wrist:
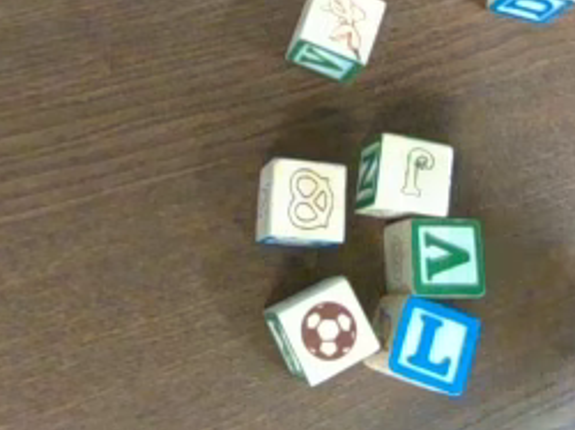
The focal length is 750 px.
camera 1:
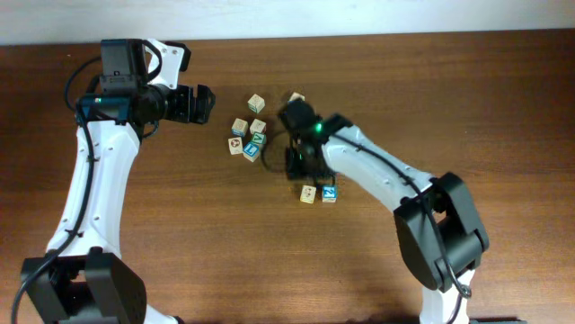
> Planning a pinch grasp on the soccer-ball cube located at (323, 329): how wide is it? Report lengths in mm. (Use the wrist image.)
~36 mm
